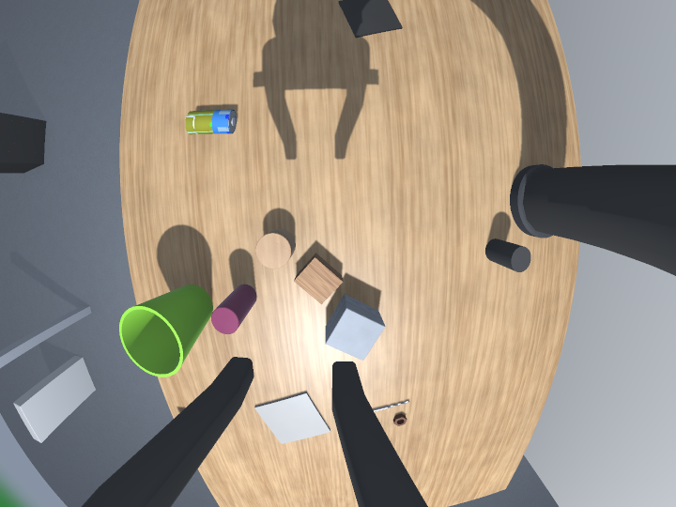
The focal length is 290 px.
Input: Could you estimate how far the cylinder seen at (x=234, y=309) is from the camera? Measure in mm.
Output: About 246 mm
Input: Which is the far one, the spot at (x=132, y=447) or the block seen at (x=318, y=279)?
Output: The spot at (x=132, y=447)
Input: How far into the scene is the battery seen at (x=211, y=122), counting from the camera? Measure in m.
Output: About 0.253 m
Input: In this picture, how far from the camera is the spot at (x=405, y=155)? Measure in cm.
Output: About 29.1 cm
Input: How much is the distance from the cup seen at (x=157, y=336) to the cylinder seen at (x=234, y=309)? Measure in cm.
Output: About 10.7 cm
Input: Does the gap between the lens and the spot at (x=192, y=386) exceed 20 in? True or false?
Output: False
